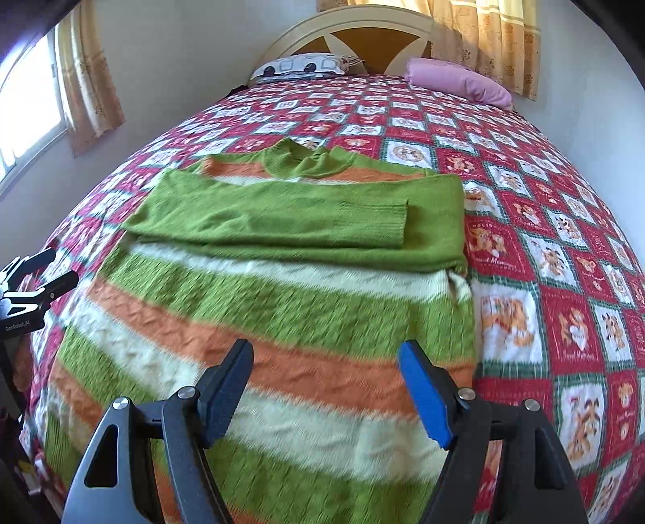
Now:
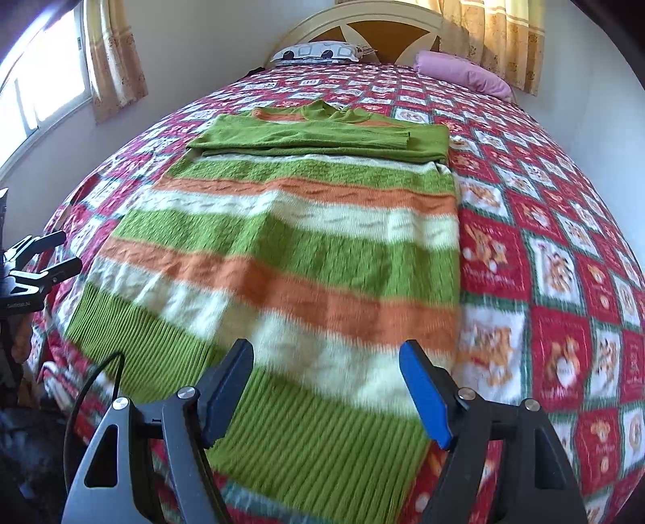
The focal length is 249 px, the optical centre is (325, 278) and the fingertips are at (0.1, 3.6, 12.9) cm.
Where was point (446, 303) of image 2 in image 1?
out of view
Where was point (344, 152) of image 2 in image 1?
[305, 258]
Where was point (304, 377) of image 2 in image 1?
out of view
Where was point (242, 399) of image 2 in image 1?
out of view
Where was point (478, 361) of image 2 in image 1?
out of view
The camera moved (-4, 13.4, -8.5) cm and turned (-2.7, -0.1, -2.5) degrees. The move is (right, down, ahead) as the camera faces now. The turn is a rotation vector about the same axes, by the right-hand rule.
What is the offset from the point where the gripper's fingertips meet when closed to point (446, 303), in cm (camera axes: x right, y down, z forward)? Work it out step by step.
Match in image 1: out of view, so can't triangulate
Estimated depth ≈ 16.0 cm
Right of the camera ≈ 8.5 cm
Down from the camera ≈ 1.8 cm
Offset = (right, down, depth) - fingertips = (8.5, 1.8, 16.0) - (0.1, 3.6, 12.9) = (8.4, -1.8, 3.1) cm
If I closed now, would that point be between the fingertips? no
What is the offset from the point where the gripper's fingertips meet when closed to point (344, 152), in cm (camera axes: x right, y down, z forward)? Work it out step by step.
Match in image 1: (305, 258)
Lens distortion: too large to triangulate
Estimated depth ≈ 29.0 cm
Right of the camera ≈ 2.4 cm
Down from the camera ≈ -16.2 cm
Offset = (right, down, depth) - fingertips = (2.4, -16.2, 29.0) - (0.1, 3.6, 12.9) = (2.3, -19.8, 16.1) cm
If I closed now, would that point be between the fingertips? no
